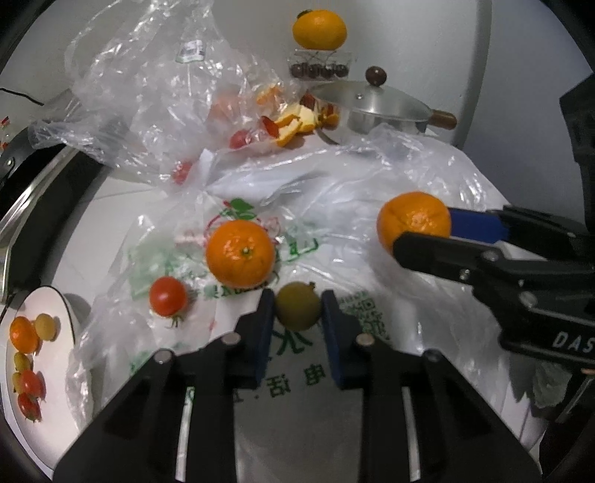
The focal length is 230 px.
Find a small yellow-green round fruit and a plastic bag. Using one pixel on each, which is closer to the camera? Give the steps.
Small yellow-green round fruit: pixel (298, 305), depth ≈ 10.8 cm
Plastic bag: pixel (168, 91), depth ≈ 17.3 cm
Depths: 10.8 < 17.3
Closer: small yellow-green round fruit
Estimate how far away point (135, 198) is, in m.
0.226
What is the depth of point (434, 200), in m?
0.108
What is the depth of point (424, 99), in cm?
50.0
